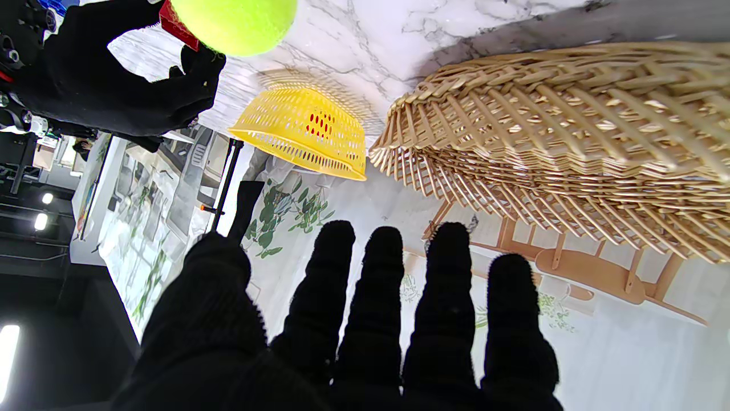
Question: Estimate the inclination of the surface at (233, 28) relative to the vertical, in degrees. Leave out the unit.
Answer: 64

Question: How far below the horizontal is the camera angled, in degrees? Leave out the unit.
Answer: 6

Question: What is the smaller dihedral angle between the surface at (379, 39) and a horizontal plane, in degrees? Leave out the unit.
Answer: 0

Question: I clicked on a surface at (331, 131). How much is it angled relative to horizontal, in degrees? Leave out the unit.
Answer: 72

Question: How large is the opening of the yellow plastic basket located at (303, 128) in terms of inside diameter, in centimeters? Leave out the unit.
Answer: 16.3

